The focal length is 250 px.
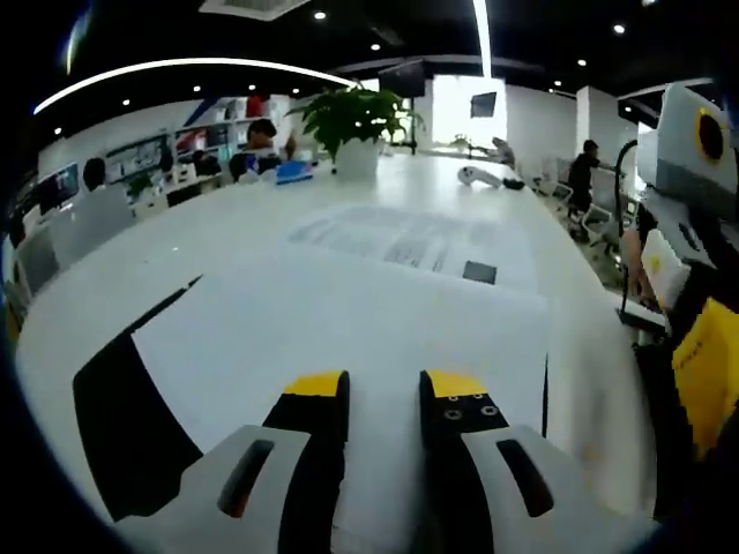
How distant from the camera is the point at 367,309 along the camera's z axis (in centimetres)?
16.6

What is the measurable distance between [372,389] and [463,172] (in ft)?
2.199

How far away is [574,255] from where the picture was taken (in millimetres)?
252

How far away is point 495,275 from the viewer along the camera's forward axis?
19.2 centimetres

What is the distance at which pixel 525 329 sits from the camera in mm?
139

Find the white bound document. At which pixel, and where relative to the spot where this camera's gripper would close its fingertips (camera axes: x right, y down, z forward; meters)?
[346, 313], offset (-0.020, -0.022, 0.039)

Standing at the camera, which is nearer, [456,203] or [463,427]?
[463,427]

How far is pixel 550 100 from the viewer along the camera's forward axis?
3.313 metres

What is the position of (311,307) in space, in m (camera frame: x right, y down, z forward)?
(-0.050, 0.026, 0.169)

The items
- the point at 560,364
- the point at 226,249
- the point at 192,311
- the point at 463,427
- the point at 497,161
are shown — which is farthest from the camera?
the point at 497,161

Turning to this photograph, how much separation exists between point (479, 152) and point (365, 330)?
12.924ft

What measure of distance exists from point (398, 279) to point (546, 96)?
6.043m

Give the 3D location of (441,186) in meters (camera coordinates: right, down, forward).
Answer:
(0.161, -0.222, 0.605)

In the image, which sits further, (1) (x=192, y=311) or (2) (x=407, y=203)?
(2) (x=407, y=203)

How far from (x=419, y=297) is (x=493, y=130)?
5325 mm

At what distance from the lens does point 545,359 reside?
0.382 feet

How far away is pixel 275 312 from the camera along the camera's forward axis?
0.164 metres

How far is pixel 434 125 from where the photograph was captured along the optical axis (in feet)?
14.261
